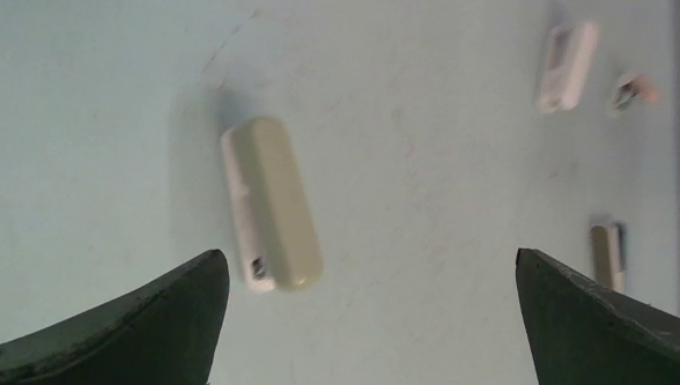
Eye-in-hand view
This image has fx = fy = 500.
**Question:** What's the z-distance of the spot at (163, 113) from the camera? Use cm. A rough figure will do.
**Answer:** Around 30 cm

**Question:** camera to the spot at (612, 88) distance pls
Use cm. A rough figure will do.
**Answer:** Around 64 cm

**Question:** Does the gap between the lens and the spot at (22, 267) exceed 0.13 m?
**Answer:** Yes

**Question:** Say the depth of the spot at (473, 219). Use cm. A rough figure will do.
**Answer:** Around 46 cm

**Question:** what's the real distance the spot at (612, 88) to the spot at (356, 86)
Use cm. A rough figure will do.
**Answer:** Around 43 cm

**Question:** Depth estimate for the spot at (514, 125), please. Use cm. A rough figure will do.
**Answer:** Around 50 cm

